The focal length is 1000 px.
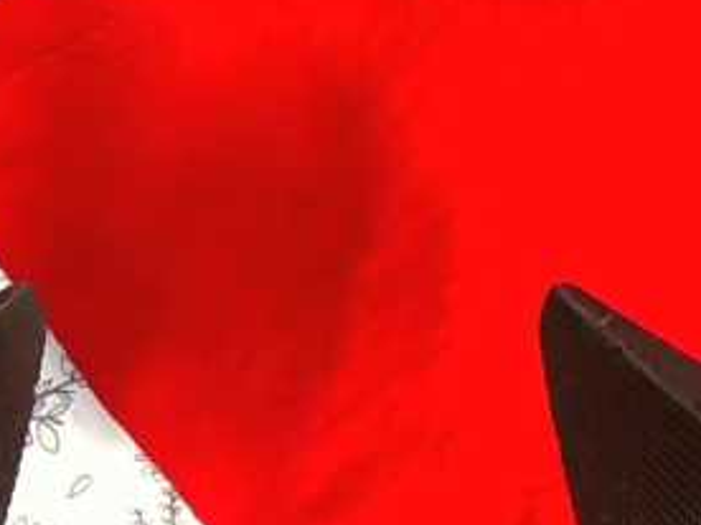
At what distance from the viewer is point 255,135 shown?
0.18 metres

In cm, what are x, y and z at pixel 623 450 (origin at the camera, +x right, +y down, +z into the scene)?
(3.1, 2.1, 11.7)

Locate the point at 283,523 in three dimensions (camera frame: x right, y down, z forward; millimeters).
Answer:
(-13, 50, 196)

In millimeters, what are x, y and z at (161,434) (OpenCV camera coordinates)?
(-35, 32, 187)

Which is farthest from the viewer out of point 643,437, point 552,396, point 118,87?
point 118,87

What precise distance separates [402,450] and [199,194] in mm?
63

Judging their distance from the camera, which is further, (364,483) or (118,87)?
(364,483)

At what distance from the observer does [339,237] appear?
0.604 ft

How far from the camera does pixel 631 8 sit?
18.1 cm

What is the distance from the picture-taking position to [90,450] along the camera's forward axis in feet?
0.62

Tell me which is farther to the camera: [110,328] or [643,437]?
[110,328]

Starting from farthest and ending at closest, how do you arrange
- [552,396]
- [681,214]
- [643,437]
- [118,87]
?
[681,214]
[118,87]
[552,396]
[643,437]

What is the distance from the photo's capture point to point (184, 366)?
0.606ft

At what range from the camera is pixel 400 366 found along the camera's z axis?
0.19 meters

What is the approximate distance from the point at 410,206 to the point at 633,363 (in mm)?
77

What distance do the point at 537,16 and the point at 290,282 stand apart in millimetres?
66

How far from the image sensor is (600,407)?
125 mm

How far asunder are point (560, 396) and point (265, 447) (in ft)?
0.22

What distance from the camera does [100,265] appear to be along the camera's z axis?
0.584 ft

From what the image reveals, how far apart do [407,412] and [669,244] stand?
0.195 ft

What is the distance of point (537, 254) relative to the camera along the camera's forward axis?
0.626 feet

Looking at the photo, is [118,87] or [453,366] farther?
[453,366]
